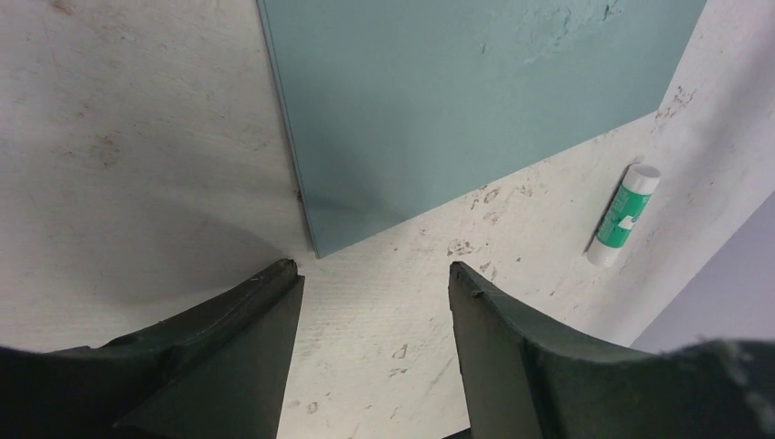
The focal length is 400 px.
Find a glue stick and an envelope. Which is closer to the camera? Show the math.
Glue stick: at (623, 215), depth: about 27.0 cm
Envelope: at (458, 110), depth: about 15.1 cm
Depths: 15.1 < 27.0
Answer: envelope
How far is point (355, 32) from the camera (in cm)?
11.3
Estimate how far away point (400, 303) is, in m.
0.209
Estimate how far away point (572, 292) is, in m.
0.350
